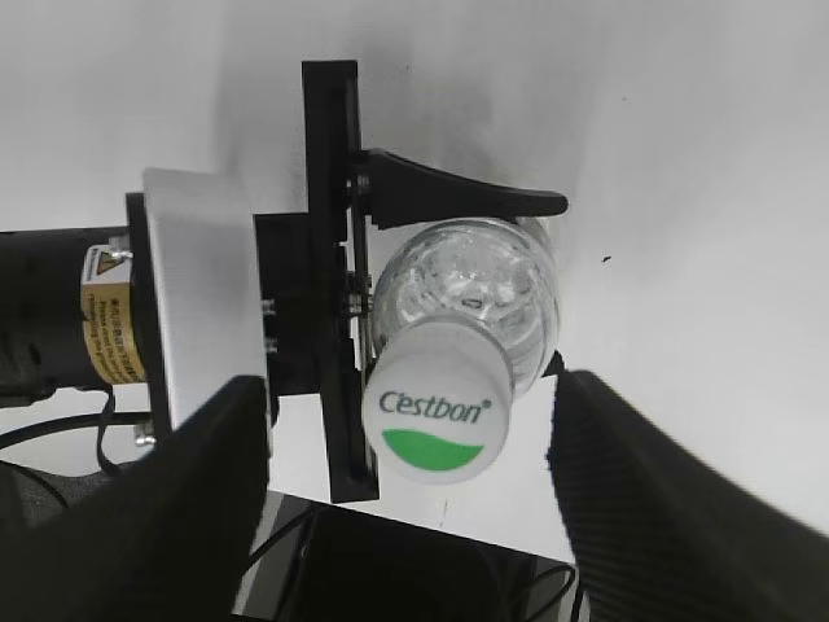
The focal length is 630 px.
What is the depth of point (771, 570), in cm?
6.2
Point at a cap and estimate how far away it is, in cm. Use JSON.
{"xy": [438, 391], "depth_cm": 13.2}
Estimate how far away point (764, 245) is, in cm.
27.8
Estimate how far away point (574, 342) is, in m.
0.308
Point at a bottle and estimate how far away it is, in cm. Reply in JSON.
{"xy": [490, 337], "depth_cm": 14.7}
